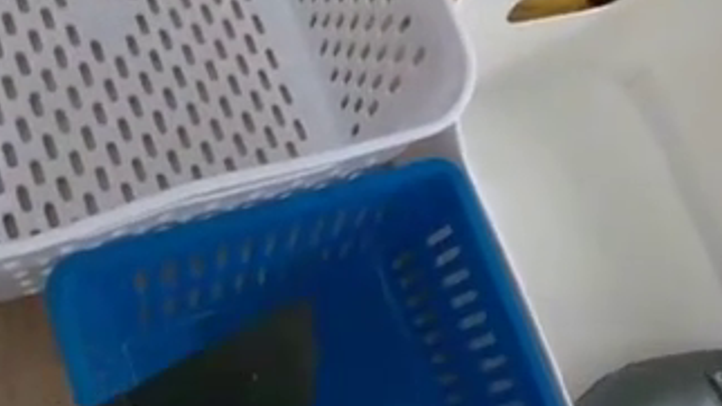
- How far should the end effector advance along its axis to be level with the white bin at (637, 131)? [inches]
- 8.5 in.
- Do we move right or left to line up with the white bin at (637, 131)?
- Pretty sure it's right.
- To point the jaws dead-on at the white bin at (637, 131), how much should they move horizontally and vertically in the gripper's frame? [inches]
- Go 2.6 in to the right and 1.2 in down.
